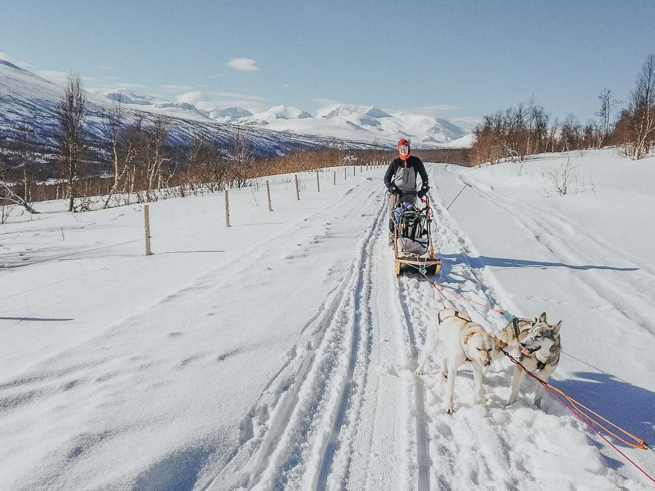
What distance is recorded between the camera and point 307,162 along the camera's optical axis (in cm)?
4672

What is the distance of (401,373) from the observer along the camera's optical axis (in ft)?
12.0

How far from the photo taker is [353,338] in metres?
4.44

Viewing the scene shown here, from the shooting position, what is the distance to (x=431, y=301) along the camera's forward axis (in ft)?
18.2

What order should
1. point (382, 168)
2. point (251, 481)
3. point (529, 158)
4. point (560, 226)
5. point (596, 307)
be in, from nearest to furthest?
point (251, 481) < point (596, 307) < point (560, 226) < point (529, 158) < point (382, 168)

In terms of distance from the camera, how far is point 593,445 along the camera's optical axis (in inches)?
107

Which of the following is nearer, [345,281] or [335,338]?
[335,338]

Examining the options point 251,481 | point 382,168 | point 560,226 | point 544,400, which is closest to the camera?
point 251,481

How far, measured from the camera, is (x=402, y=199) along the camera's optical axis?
7.77m

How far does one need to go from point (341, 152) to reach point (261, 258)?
47.1 m

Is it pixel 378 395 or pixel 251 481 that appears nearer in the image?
pixel 251 481

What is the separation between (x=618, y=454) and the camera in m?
2.66

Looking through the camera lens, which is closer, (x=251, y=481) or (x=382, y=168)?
(x=251, y=481)

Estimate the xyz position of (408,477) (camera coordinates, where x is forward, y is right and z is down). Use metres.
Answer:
(2.48, 0.52, 1.50)

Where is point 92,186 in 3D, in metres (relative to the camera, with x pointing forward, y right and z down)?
(30.10, -18.33, -4.62)

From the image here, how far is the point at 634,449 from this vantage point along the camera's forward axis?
2.71 meters

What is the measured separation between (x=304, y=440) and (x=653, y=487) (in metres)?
2.23

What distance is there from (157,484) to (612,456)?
3.03 m

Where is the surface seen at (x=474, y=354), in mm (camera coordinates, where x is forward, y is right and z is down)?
(2907, 1114, 822)

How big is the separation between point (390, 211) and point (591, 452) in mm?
5738

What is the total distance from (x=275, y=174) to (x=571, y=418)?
142ft

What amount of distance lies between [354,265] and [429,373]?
3.90 metres

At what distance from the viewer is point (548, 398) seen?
3219 mm
